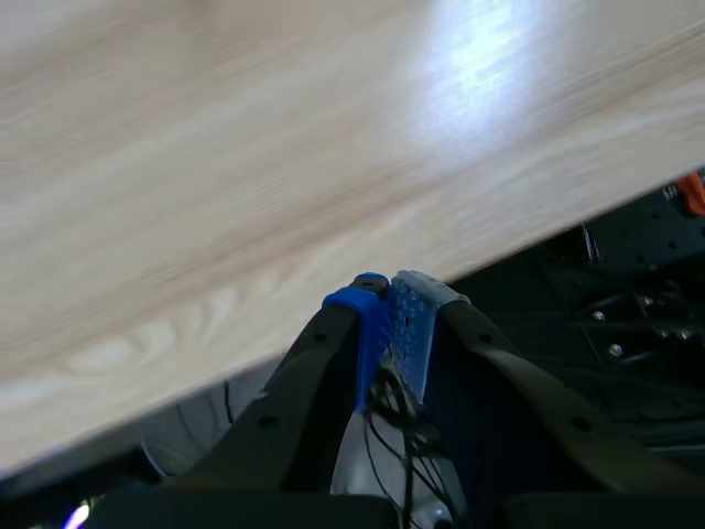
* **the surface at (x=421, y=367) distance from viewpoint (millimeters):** 107
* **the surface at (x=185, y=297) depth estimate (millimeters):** 194
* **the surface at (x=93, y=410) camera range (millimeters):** 192
